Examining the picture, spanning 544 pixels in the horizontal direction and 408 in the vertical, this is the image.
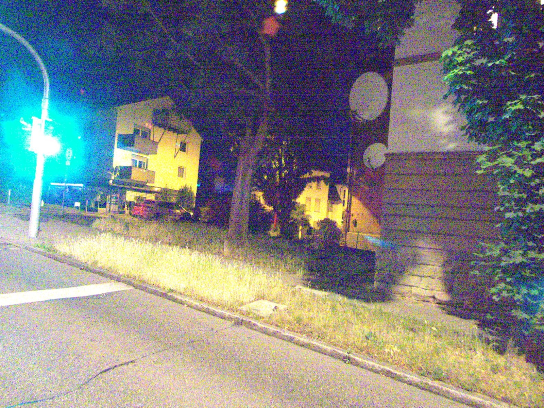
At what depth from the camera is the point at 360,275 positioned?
9.10m

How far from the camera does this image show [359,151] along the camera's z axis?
73.4ft

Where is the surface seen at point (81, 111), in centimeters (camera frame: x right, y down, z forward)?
(-1771, -821, 3079)

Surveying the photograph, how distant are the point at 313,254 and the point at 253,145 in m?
4.30

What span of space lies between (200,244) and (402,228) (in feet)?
20.6

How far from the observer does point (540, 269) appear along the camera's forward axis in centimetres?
376

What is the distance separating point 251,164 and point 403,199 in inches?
240

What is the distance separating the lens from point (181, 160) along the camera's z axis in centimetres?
3595

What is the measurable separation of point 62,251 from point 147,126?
26930 mm

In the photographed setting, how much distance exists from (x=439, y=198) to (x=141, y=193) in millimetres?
29595

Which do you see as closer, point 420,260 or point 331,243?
point 420,260

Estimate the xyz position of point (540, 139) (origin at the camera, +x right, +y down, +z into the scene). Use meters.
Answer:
(3.16, -0.73, 4.06)

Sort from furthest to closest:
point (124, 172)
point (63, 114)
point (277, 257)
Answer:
1. point (63, 114)
2. point (124, 172)
3. point (277, 257)

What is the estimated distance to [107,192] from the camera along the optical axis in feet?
109

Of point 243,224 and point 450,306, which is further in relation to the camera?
point 243,224

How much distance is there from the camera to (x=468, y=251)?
21.5 feet

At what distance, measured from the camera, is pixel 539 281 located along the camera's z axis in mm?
3822

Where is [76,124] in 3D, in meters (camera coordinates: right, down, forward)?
(-18.90, -7.39, 32.12)

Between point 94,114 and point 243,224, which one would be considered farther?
point 94,114

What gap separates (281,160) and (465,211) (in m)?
17.4

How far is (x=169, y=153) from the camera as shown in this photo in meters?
34.4

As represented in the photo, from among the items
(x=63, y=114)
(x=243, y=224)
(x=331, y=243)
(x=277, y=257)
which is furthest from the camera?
(x=63, y=114)

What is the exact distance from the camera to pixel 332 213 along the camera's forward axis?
1734 inches
